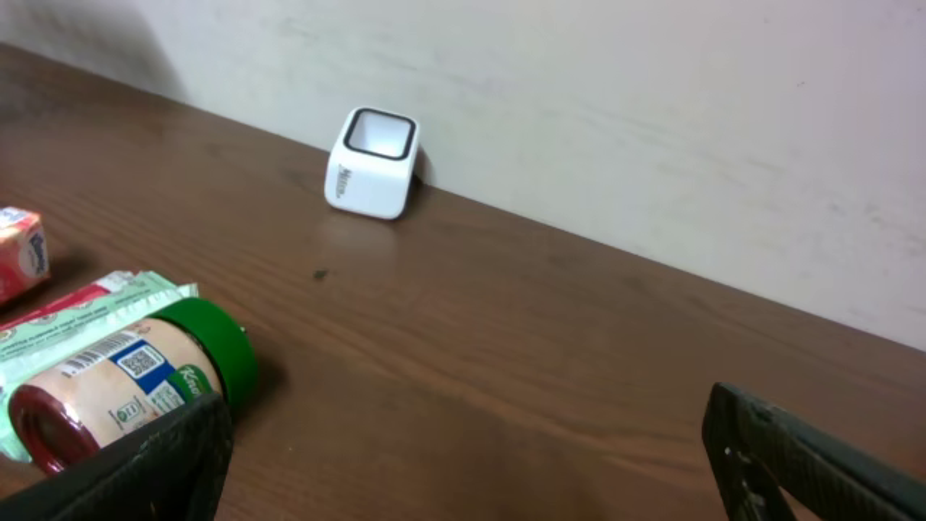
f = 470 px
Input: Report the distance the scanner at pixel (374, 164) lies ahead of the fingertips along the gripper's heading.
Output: 39.8 cm.
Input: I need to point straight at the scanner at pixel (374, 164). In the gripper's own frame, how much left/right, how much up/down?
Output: Left by 8.8 cm; down by 3.9 cm.
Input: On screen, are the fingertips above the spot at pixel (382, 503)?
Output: Yes.
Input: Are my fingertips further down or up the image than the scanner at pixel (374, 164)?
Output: Down.
